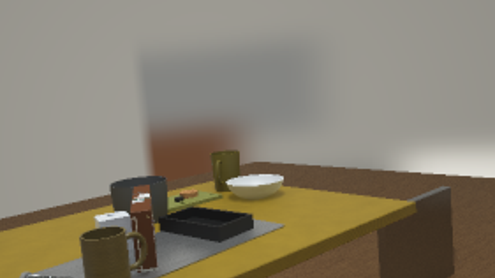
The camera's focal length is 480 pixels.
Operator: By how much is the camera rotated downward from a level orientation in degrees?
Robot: 6
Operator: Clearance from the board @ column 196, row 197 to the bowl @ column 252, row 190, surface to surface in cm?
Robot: 3
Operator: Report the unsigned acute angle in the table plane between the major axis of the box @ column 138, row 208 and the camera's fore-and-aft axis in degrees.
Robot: 12
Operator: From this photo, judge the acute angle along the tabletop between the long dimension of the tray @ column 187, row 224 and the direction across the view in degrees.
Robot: 39
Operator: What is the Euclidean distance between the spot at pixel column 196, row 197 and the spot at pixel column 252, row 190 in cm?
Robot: 17
